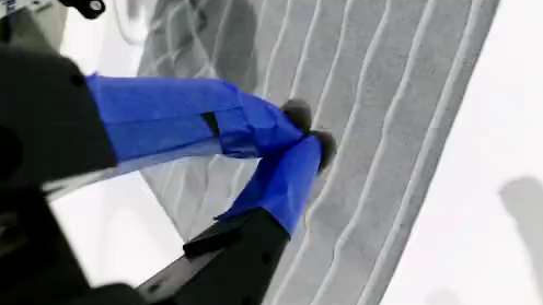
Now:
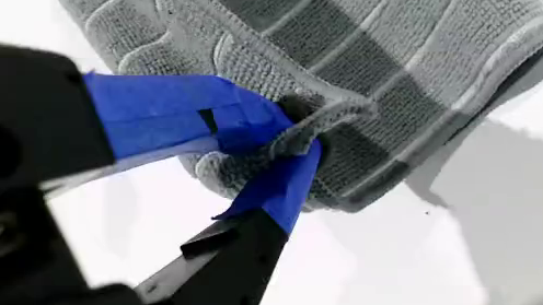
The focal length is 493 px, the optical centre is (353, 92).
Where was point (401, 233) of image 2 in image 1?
out of view
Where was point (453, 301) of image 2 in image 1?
out of view
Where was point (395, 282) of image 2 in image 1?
out of view
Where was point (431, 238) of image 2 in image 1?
out of view
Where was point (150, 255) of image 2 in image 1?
out of view
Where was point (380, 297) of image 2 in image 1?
out of view
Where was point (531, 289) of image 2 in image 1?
out of view
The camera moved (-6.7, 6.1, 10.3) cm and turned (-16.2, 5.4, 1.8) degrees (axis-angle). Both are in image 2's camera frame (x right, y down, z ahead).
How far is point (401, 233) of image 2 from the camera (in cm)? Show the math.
Same point in image 1: out of view, so can't triangulate
Estimated depth ≈ 22.3 cm
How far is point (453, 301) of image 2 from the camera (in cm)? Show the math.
Same point in image 1: out of view, so can't triangulate
Estimated depth ≈ 21.4 cm
